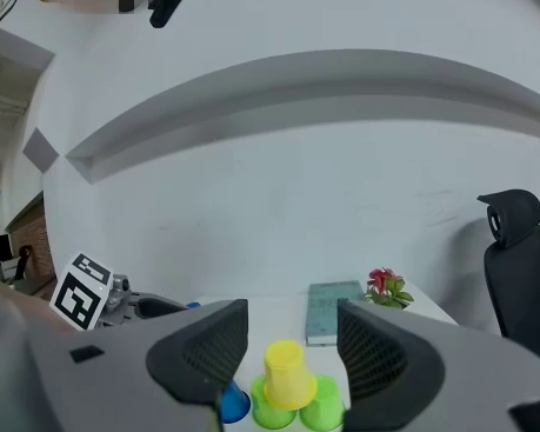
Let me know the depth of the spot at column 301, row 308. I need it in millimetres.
503
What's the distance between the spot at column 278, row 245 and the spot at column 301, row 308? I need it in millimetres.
218
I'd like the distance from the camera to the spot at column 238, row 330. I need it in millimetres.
87
